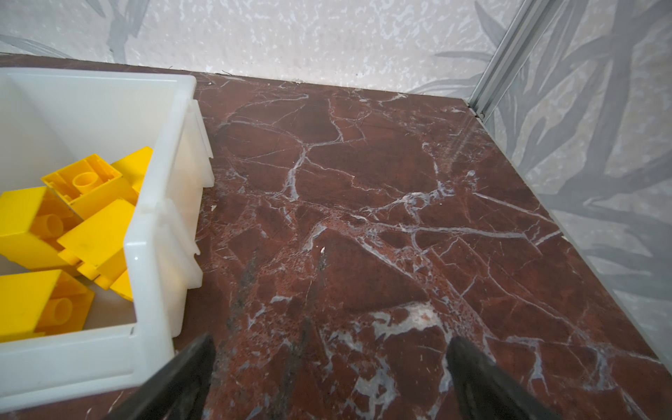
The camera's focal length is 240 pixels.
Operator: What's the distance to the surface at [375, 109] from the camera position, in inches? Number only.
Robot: 13.5
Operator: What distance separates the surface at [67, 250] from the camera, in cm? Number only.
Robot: 13.7
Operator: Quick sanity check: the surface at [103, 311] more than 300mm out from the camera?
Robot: No.
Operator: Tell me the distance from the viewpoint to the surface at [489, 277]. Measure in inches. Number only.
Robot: 7.8
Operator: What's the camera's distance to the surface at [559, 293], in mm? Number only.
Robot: 197
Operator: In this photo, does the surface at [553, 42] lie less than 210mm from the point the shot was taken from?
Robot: No.
